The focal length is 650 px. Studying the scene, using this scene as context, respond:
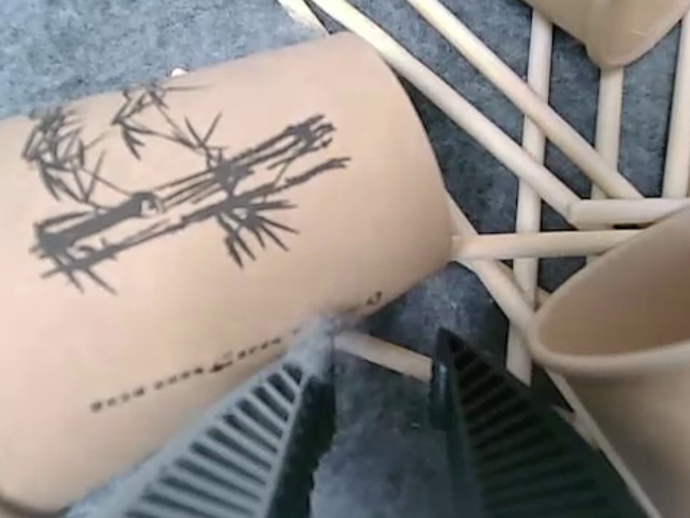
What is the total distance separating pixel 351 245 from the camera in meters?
0.116

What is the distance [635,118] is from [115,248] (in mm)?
134

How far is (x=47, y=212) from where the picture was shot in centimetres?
10.1

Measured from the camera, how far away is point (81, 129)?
0.360 ft

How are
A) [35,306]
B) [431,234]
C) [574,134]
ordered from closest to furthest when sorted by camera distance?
[35,306]
[431,234]
[574,134]

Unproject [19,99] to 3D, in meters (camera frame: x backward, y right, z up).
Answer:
(-0.183, -0.087, 0.043)

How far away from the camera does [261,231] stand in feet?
0.357

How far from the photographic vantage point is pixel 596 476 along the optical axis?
0.282ft

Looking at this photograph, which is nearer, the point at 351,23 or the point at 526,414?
the point at 526,414

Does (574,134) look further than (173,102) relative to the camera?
Yes

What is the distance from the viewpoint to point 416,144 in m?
0.117

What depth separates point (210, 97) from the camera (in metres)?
0.115

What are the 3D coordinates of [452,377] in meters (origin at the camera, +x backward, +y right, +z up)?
(-0.113, 0.019, -0.021)

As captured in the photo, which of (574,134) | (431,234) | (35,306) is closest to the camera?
(35,306)

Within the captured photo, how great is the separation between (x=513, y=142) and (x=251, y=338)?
8.9cm

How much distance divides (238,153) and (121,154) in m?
0.018

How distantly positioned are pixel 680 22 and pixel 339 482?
150 millimetres

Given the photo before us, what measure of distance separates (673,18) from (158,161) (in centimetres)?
13.7

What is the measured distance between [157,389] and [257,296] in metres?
0.021

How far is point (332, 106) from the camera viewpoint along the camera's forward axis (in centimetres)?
11.5

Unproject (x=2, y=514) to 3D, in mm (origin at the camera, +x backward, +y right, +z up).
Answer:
(-102, -51, -38)

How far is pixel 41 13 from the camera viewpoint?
0.623 ft

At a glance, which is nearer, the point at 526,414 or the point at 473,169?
the point at 526,414
